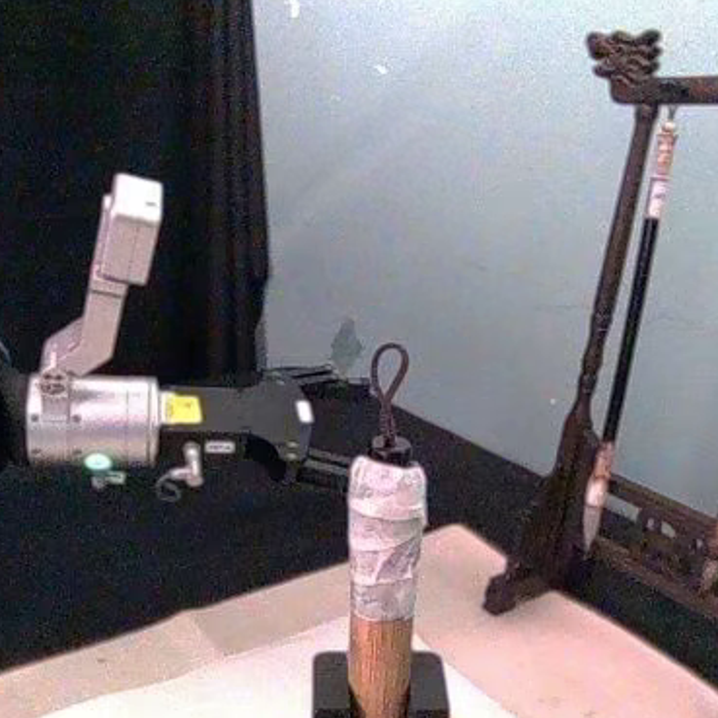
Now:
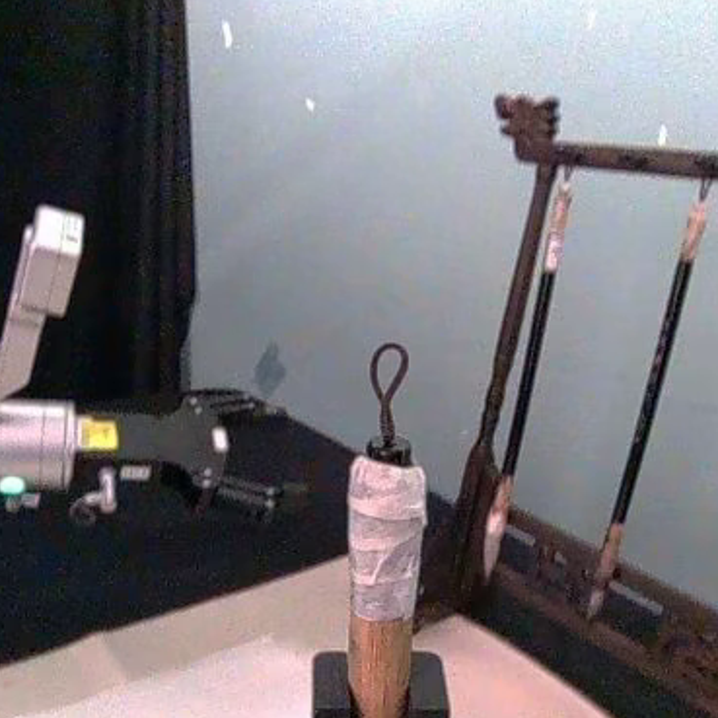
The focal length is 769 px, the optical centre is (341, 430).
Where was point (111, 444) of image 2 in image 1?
[195, 419]
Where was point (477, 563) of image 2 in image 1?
[576, 535]
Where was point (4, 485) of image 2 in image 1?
[91, 462]
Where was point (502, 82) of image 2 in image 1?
[595, 21]
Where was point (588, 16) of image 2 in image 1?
out of view
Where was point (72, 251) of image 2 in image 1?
[152, 218]
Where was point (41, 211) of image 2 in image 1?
[119, 178]
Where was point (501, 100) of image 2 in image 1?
[593, 38]
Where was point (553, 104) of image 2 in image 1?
[653, 37]
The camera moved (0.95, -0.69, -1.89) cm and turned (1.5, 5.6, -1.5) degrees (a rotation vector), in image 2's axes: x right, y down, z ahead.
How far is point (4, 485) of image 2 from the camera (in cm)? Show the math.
Match in image 1: (91, 462)
Lens distortion: small
With the camera's turn undone = (91, 462) rotated by (-1.5, -5.6, 1.5) degrees = (3, 476)
Disparity in y = 476 − 485 = -9 px, too small to triangulate
Depth ≈ 46.3 cm
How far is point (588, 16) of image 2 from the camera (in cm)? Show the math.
Match in image 1: out of view, so can't triangulate
Depth ≈ 59.6 cm
